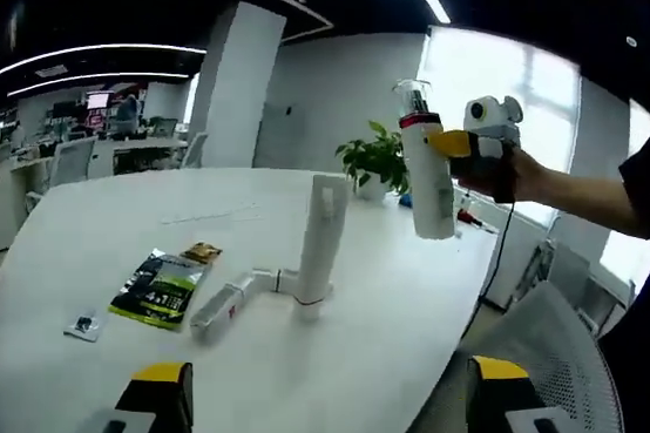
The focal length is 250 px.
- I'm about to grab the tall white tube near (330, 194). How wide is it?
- 0.039 meters
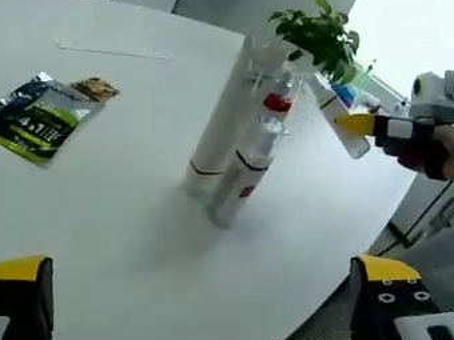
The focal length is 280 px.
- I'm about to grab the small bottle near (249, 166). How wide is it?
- 0.033 meters
